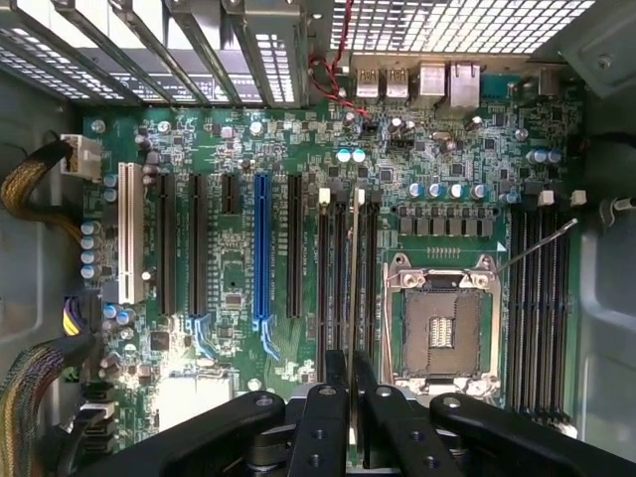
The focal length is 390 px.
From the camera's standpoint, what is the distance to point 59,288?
9.32 inches

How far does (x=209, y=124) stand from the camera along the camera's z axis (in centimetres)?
24.8

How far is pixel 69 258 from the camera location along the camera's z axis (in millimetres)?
244

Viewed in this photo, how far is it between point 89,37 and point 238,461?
170mm

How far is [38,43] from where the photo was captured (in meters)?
0.163

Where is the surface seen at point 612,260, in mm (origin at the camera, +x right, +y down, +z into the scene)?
(178, 11, 233)

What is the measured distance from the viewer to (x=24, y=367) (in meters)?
0.173

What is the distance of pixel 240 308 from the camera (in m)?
0.253

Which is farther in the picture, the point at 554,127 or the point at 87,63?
the point at 554,127

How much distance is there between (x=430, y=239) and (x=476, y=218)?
0.108ft

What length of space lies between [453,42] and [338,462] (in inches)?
7.90

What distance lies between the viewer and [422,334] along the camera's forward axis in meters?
0.252

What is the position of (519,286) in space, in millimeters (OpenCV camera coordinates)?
(130, 28, 250)

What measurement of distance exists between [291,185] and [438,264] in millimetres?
107

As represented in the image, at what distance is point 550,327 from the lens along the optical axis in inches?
9.92

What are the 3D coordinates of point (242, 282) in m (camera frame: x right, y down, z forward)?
(-0.048, 0.026, 0.252)

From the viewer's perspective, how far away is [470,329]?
0.830ft

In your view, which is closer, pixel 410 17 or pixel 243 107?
pixel 410 17

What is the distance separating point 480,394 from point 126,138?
280 mm

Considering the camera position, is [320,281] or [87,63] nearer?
[87,63]

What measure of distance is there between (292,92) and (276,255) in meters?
0.099
